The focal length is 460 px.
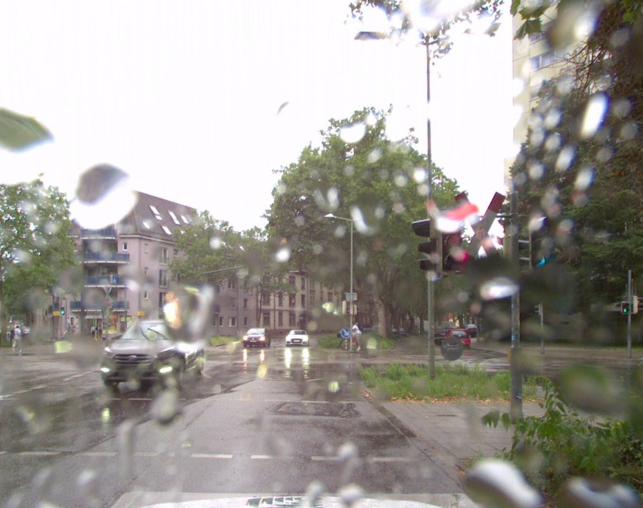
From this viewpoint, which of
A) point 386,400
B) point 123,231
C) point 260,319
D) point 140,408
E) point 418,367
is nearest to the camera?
point 386,400

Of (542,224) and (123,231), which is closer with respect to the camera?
(542,224)

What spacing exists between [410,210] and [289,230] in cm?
2670

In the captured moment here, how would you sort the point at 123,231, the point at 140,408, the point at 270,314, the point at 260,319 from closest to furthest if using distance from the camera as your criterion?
the point at 140,408
the point at 123,231
the point at 260,319
the point at 270,314

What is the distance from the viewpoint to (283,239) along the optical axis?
123ft

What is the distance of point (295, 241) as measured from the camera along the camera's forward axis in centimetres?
4103

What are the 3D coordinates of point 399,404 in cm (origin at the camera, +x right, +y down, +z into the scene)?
(143, 278, 850)

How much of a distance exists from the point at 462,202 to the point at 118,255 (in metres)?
50.9

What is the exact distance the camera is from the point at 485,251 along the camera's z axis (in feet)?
24.2

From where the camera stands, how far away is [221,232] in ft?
183

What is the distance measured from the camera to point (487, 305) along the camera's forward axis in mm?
42127

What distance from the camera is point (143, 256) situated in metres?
52.9

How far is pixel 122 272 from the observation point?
51777 mm

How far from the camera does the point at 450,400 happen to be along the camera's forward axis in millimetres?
8977

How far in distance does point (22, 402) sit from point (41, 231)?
32847mm

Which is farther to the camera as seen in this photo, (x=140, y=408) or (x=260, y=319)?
(x=260, y=319)

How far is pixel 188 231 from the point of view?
179 ft

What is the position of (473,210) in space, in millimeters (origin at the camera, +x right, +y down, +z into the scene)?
(2271, -619, 7472)

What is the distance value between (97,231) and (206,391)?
157 ft

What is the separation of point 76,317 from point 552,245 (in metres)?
54.5

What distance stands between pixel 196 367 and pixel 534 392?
8762 mm

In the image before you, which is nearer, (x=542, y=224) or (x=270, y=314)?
(x=542, y=224)

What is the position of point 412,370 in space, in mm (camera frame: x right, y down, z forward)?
(2270, 2938, 11688)
